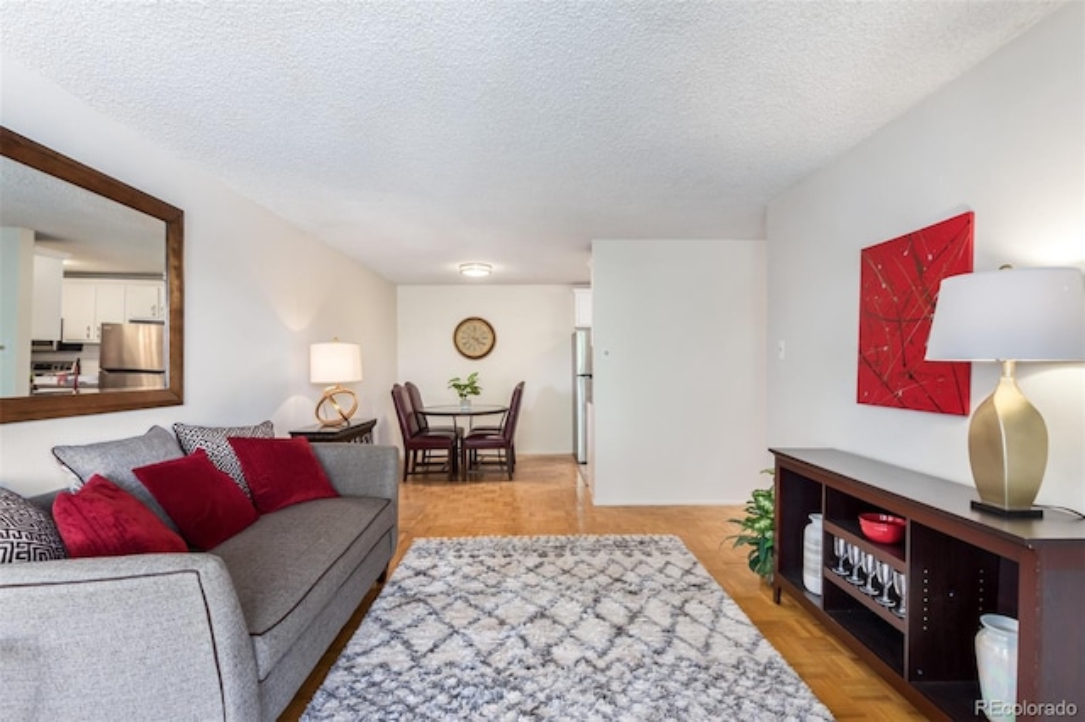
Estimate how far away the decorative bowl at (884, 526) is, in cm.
207.4
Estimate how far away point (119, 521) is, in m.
1.581
